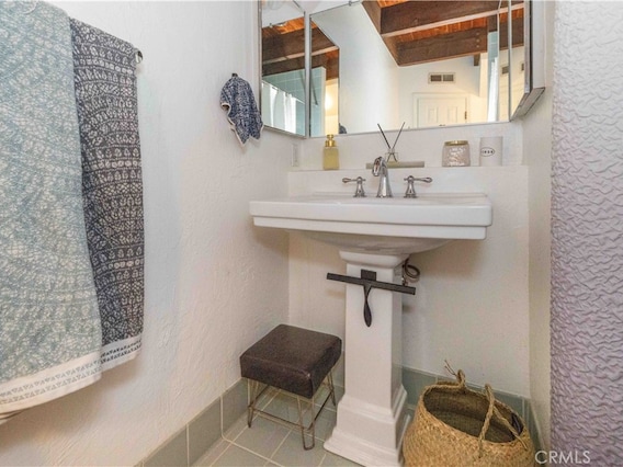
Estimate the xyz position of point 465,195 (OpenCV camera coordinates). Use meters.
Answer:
(0.53, -0.13, 1.06)

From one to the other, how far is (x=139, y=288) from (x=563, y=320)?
0.77 meters

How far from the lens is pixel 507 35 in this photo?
41.6 inches

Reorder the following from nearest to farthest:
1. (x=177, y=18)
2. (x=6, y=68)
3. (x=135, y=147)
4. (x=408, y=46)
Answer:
(x=6, y=68) < (x=135, y=147) < (x=177, y=18) < (x=408, y=46)

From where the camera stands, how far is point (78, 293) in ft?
1.72

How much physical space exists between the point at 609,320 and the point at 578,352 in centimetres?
5

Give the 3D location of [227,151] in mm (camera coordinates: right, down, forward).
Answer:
(-289, -280, 1043)

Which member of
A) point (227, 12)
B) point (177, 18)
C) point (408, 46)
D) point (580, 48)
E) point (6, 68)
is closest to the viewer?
point (580, 48)

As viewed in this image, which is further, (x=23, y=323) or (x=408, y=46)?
(x=408, y=46)

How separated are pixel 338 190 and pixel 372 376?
72 cm

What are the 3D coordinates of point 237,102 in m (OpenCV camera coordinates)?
(-0.25, -0.44, 1.01)

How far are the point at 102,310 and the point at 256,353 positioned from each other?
0.56 m

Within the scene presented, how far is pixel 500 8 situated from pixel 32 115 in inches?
55.6

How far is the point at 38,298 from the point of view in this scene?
1.59ft

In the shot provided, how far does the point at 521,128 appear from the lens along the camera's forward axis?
1.07 meters

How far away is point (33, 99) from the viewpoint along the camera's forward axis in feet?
1.58

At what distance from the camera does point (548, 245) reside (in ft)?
2.53

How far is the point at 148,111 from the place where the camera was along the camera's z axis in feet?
2.55

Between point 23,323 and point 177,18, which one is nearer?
point 23,323

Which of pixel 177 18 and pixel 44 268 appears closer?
pixel 44 268

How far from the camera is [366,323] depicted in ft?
3.25

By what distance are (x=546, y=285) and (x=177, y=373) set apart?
1.05m

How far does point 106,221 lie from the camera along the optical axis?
611 millimetres
